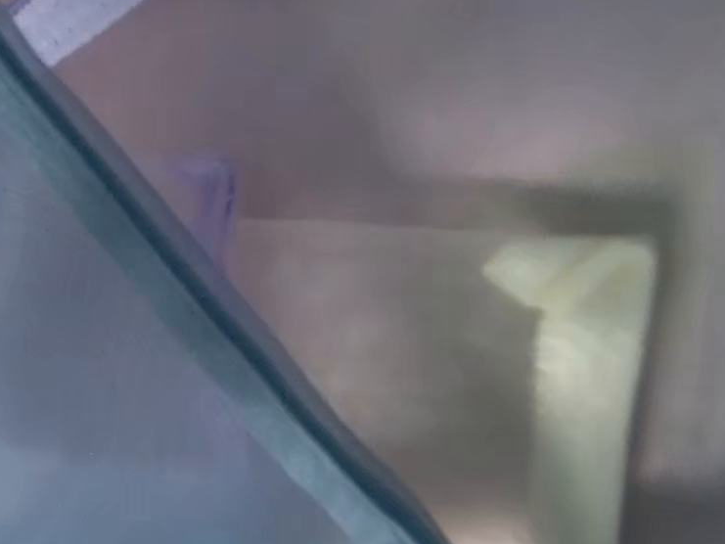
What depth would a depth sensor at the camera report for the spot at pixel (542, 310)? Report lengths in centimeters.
9.2 cm
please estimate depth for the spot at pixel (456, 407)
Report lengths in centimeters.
10.3 cm
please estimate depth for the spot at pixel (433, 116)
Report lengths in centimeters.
8.9 cm
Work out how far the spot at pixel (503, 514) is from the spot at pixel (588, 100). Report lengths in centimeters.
5.6 cm
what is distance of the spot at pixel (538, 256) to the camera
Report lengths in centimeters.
9.0 cm
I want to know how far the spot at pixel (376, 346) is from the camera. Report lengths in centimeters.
10.4 cm
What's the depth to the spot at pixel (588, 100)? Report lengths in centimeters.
8.1 cm
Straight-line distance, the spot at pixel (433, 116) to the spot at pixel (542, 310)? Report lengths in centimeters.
2.6 cm
